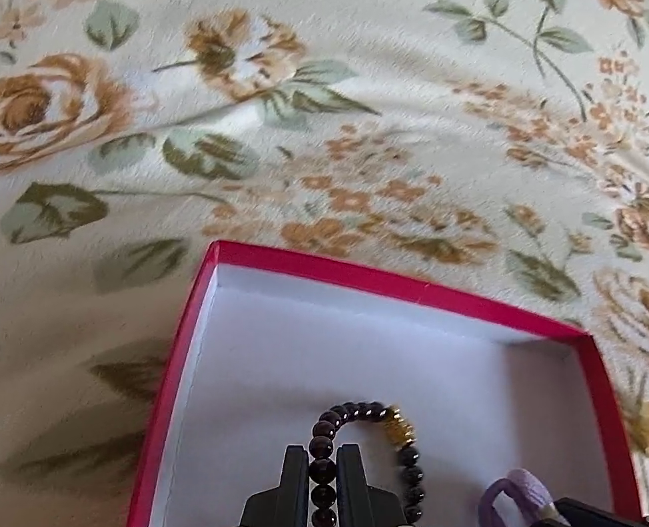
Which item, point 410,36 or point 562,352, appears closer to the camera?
point 562,352

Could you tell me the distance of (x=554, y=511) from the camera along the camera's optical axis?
0.384ft

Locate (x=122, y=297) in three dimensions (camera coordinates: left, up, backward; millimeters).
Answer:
(100, -13, -187)

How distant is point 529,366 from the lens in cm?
20.0

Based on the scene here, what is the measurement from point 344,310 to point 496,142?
29.0 cm

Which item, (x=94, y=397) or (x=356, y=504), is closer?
(x=356, y=504)

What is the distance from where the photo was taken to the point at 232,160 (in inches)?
11.42

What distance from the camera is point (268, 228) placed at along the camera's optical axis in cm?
24.6

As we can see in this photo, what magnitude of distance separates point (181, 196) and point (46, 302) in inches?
4.28

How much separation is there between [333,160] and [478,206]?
116 mm

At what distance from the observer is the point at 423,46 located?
348 millimetres

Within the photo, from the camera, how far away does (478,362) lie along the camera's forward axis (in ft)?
0.64

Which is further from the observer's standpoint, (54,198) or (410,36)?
(410,36)

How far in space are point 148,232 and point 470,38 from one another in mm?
347

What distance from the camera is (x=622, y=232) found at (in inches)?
13.76

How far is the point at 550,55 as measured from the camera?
369mm

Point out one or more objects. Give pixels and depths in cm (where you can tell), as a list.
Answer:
- purple fabric hair tie (504,500)
- gold charm (401,426): 15.5 cm

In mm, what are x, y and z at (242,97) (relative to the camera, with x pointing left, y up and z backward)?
(66, 141, -318)
